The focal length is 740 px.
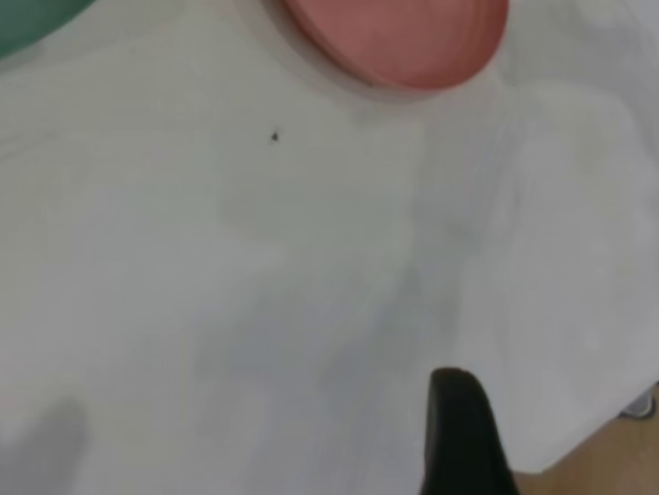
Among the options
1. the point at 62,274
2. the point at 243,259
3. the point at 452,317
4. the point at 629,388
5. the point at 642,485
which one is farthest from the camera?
the point at 642,485

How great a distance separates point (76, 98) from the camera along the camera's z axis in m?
0.36

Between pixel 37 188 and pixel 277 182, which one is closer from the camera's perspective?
pixel 37 188

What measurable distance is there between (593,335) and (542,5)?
0.857ft

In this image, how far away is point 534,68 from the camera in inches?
22.71

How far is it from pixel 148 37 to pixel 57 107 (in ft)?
0.21

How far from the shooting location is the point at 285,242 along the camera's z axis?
16.48 inches

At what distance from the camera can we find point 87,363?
346 millimetres

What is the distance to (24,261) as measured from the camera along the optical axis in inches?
13.31

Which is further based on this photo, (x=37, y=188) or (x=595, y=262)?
(x=595, y=262)

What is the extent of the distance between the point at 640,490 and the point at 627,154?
4.197 feet

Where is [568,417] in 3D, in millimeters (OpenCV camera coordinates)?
(166, 119, 525)

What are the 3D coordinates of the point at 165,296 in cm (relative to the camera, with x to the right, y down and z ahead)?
(-8.2, 2.5, 37.3)

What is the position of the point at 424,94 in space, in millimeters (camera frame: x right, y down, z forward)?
(64, -103, 504)

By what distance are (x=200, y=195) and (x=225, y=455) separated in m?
0.14

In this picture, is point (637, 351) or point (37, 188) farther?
point (637, 351)

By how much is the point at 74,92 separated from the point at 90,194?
0.05m

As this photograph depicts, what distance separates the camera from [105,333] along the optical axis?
353mm

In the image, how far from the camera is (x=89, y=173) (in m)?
0.36

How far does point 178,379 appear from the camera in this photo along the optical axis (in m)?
0.37

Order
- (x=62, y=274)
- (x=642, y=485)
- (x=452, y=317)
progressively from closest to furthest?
1. (x=62, y=274)
2. (x=452, y=317)
3. (x=642, y=485)

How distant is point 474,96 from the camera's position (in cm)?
53.2

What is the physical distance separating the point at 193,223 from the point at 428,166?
0.18m
